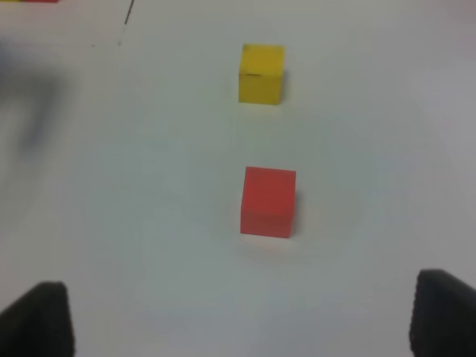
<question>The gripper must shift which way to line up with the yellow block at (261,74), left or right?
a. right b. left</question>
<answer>a</answer>
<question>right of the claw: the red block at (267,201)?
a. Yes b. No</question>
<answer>a</answer>
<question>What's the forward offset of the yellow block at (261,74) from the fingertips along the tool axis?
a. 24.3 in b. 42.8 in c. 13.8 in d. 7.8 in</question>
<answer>c</answer>
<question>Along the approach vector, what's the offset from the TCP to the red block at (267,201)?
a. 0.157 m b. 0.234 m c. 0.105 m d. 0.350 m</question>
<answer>b</answer>
